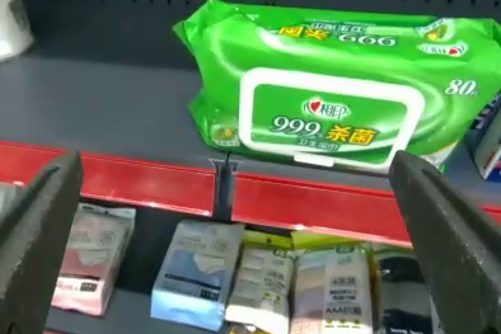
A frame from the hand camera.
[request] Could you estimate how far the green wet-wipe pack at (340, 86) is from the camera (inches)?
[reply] 10.4 in
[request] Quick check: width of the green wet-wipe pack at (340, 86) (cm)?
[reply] 10.7 cm
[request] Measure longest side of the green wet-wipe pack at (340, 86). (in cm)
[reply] 18.0 cm
